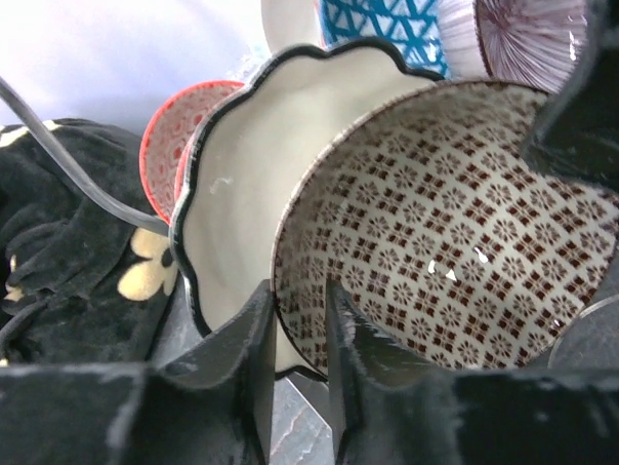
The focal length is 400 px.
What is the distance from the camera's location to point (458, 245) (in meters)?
0.17

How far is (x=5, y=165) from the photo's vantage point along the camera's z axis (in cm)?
39.8

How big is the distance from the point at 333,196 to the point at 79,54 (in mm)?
481

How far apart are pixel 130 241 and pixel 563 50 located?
1.261 ft

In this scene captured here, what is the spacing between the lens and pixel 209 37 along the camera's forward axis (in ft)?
1.60

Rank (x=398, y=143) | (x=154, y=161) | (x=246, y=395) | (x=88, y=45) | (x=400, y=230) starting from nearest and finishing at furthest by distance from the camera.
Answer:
(x=246, y=395) < (x=398, y=143) < (x=400, y=230) < (x=154, y=161) < (x=88, y=45)

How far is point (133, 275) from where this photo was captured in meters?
0.41

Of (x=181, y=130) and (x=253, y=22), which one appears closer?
(x=181, y=130)

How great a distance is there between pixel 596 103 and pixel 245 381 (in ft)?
0.32

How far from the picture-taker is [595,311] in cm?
18.1

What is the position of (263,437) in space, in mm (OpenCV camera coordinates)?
(-12, 56, 108)

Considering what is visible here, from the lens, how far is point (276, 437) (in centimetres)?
28.9

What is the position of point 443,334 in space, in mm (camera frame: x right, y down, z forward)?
(56, 43, 168)

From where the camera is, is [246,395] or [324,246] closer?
[246,395]

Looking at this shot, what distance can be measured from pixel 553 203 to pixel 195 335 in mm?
356

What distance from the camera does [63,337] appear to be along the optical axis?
1.295 ft

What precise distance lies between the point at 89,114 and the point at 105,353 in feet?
1.09

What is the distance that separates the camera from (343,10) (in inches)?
9.24

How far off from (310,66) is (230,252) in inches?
2.86

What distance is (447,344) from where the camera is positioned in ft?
0.55

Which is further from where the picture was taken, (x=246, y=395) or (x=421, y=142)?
(x=421, y=142)

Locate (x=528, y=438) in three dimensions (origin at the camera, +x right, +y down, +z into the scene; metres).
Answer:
(0.017, 0.016, 0.031)

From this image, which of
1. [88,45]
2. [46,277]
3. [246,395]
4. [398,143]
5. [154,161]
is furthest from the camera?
[88,45]
